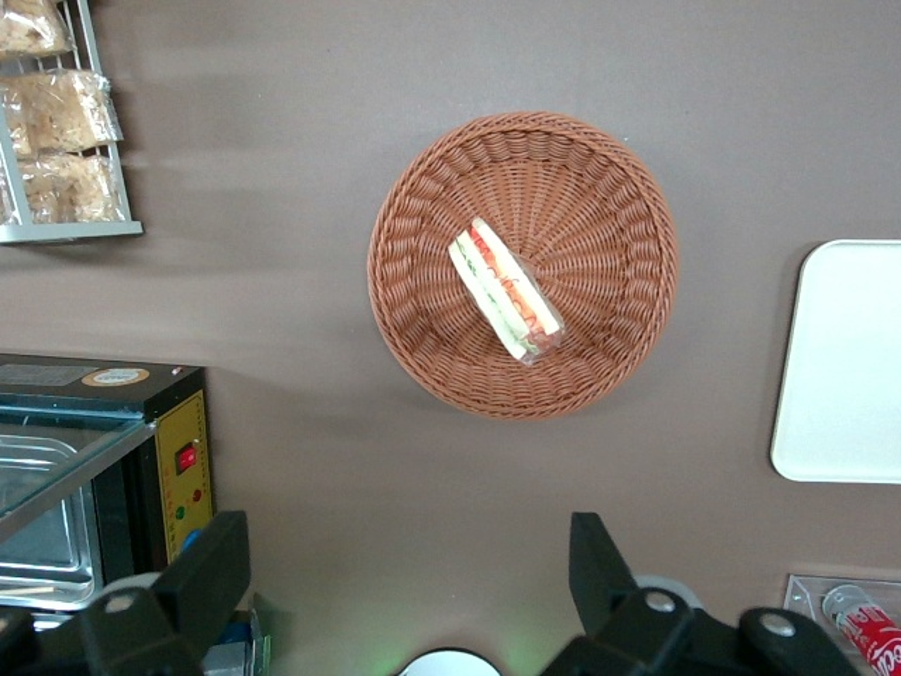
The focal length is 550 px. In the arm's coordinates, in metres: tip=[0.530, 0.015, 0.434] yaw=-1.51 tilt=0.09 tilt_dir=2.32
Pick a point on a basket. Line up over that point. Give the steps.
Basket: at (561, 190)
Going straight down, the gripper lands at: (467, 307)
Error right in the image ≈ 0.092 m
Error up in the image ≈ 0.116 m
Image right, in the arm's axes = (cos(yaw), sin(yaw)) = (cos(-1.51), sin(-1.51)) = (0.061, -0.998)
Image up, in the arm's axes = (-sin(yaw), cos(yaw)) = (0.998, 0.061)
Move = error right × image right + error up × image up = 0.092 × (0.061, -0.998) + 0.116 × (0.998, 0.061) = (0.121, -0.085) m
Target = tip + move = (0.530, 0.015) + (0.121, -0.085) = (0.651, -0.070) m
Distance to move = √(0.121² + (-0.085)²) = 0.148 m
Lined up to begin with (within 0.02 m)? 0.148 ≥ 0.02, so no
